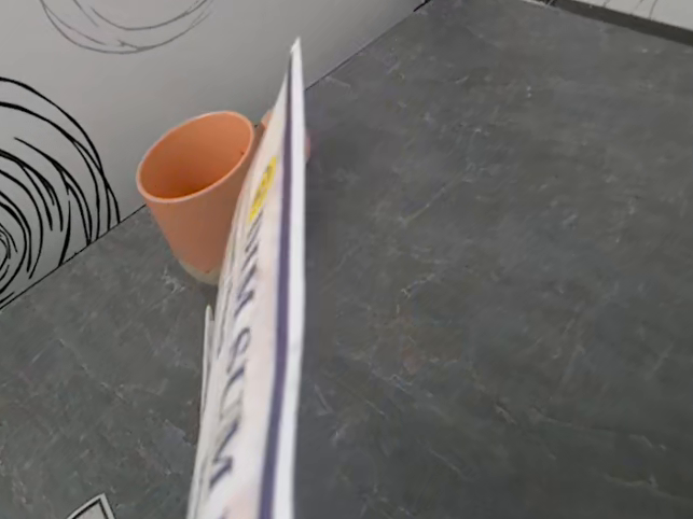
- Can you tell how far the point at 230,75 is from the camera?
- About 695 mm
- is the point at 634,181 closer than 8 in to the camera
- No
